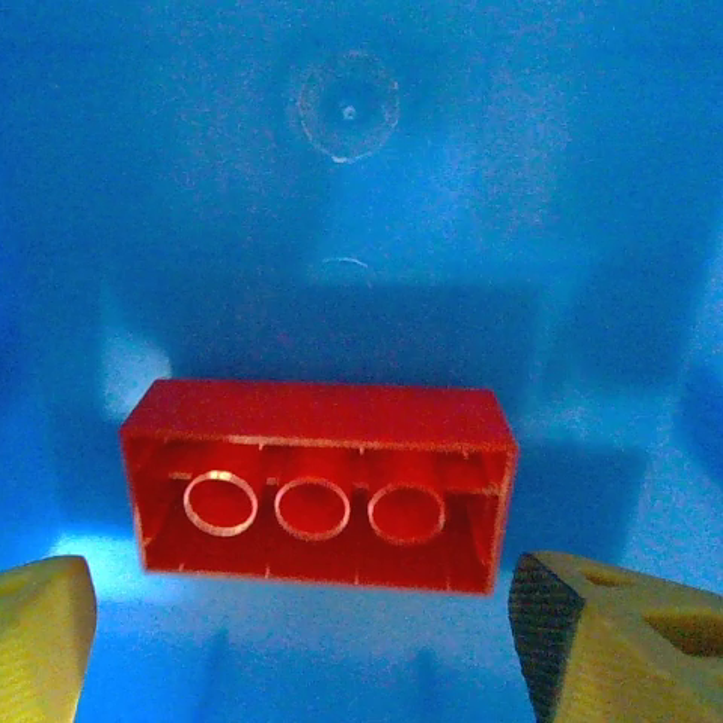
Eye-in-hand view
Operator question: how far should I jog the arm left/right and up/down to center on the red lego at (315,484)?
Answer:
right 0.1 in, then up 0.2 in
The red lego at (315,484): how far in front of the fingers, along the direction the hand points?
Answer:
approximately 0.7 in
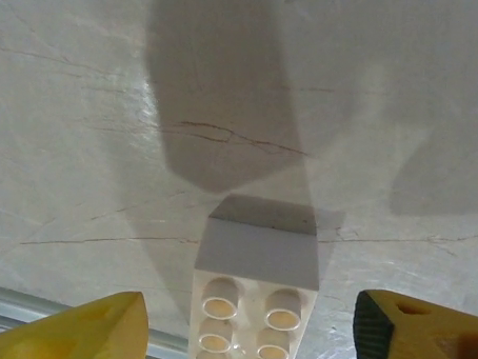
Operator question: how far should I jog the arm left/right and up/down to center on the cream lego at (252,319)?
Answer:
right 0.0 in, then down 0.6 in
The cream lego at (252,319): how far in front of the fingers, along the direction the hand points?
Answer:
approximately 0.5 in
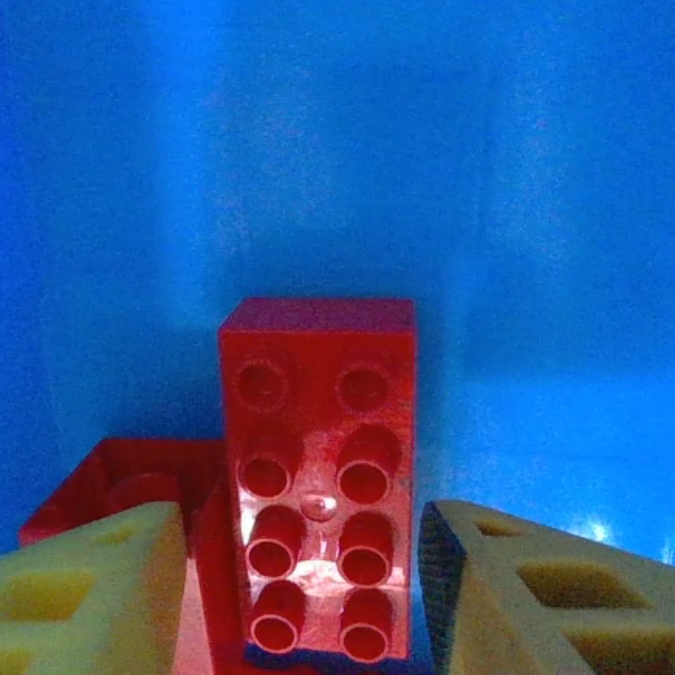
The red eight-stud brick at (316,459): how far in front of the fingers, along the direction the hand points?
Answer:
approximately 0.4 in
